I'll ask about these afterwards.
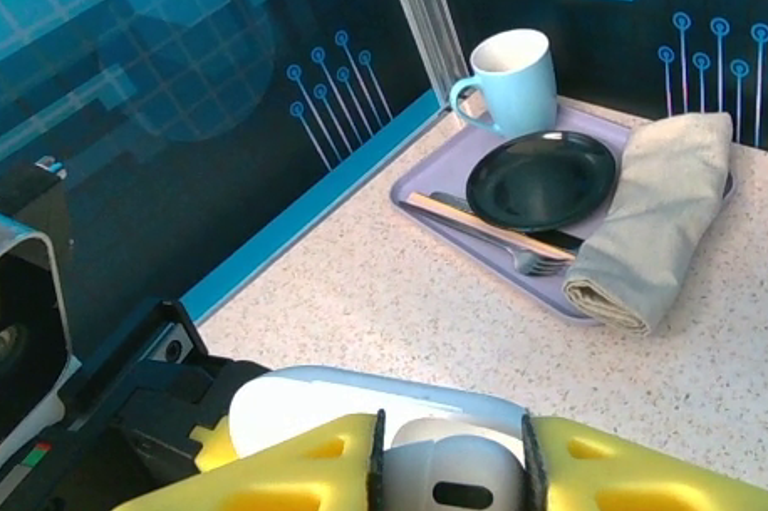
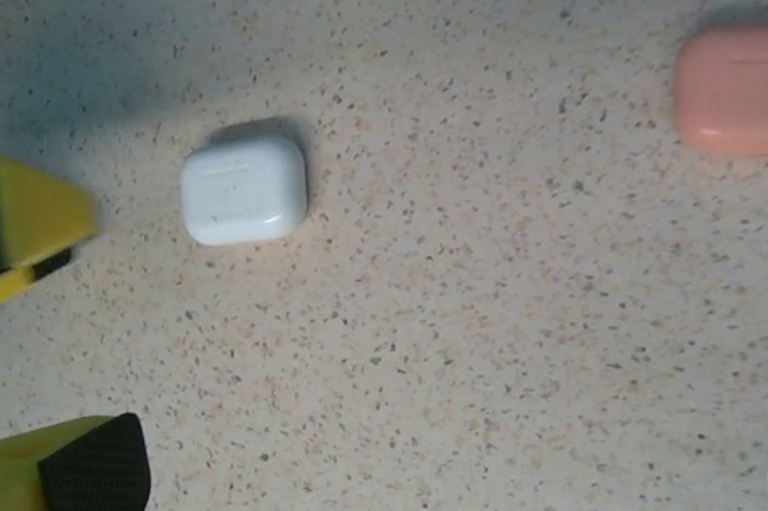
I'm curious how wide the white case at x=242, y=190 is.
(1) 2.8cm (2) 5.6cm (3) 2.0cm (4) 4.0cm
2
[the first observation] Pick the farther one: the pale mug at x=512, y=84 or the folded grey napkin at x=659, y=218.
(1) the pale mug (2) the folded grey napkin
1
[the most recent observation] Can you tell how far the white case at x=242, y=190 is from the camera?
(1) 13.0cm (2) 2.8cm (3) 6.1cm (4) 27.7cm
4
